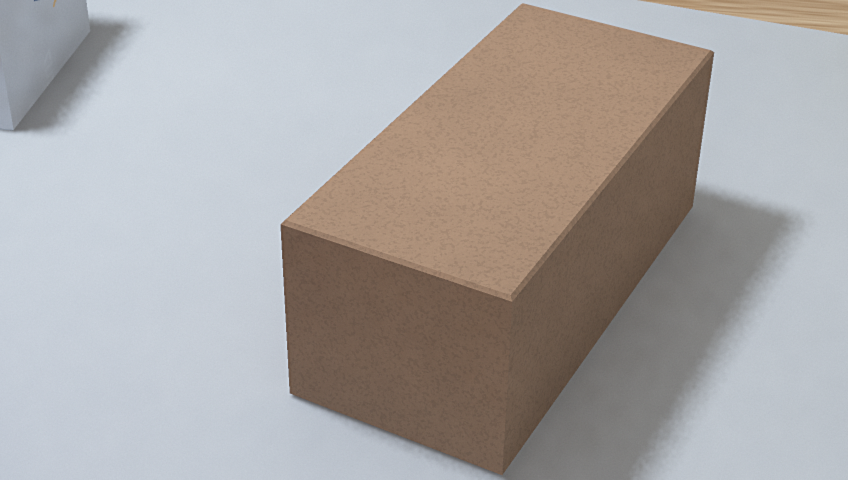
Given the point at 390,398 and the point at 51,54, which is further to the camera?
the point at 51,54

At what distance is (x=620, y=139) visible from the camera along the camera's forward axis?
1.109ft

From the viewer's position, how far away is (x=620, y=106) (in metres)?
0.350

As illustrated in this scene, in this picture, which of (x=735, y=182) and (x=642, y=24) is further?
(x=642, y=24)

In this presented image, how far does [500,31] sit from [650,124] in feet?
0.182

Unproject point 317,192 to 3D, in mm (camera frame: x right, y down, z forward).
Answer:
(-23, -10, 319)

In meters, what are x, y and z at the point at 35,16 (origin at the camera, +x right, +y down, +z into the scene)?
(-0.113, -0.065, 0.435)

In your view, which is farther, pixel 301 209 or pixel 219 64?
pixel 219 64

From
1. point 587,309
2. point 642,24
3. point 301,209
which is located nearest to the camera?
point 301,209

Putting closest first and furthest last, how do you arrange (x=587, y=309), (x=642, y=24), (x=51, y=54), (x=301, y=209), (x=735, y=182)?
(x=301, y=209)
(x=587, y=309)
(x=735, y=182)
(x=51, y=54)
(x=642, y=24)

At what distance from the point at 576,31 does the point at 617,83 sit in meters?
0.028

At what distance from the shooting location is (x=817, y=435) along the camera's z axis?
330mm

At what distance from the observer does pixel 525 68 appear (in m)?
0.364

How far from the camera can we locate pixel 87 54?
46.8 cm

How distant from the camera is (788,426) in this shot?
332 mm

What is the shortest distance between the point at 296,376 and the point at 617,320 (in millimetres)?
81

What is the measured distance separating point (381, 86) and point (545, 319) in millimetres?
159

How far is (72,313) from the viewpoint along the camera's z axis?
0.362 m

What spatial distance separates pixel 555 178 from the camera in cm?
32.5

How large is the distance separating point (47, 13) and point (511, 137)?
174 mm

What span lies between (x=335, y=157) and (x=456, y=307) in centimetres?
13.1

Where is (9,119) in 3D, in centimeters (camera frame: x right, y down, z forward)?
(-11.9, -3.4, 42.7)

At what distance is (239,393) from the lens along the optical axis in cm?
33.9
